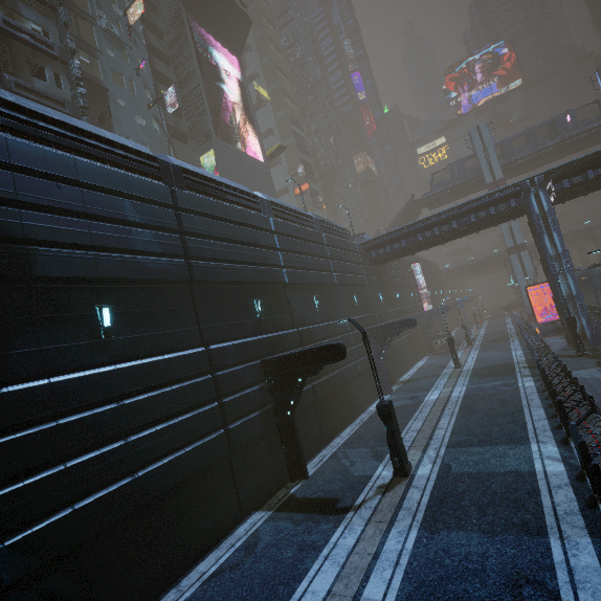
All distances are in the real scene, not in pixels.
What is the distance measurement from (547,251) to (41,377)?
2755 centimetres

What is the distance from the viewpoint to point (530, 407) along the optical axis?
46.2 feet

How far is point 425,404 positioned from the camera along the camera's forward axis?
61.4ft

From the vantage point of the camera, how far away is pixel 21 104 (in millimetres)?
9509

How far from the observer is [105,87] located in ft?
88.8

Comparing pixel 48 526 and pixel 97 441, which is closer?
pixel 48 526

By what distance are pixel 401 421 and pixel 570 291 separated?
17.5m

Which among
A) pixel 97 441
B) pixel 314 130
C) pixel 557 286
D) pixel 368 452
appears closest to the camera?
pixel 97 441

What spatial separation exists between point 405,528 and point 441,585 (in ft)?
6.74

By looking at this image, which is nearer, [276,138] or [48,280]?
[48,280]

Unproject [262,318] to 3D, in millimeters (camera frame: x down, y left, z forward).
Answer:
(818, 1671, 15020)

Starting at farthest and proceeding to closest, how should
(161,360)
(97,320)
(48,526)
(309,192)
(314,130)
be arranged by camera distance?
(314,130), (309,192), (161,360), (97,320), (48,526)

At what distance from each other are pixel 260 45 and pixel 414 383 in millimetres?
74725

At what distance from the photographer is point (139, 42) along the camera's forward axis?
31634 mm

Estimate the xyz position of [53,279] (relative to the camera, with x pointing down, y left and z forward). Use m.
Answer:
(-0.52, 6.01, 8.45)

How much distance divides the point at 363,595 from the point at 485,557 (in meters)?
2.65

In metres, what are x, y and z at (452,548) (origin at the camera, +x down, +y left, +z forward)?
(5.54, -3.42, 7.28)

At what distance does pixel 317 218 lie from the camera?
2403 cm

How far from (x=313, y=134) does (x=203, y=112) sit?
50.7 metres

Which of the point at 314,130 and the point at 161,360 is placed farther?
the point at 314,130

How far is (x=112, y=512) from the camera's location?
314 inches

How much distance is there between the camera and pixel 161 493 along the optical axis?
29.8 ft

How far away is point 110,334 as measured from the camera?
9339 millimetres
